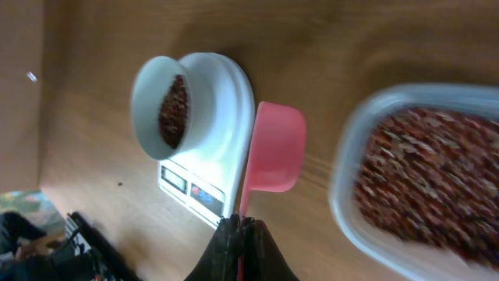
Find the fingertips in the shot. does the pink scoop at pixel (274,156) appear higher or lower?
higher

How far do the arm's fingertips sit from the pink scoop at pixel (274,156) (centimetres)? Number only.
3.4

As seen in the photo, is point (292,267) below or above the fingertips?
below

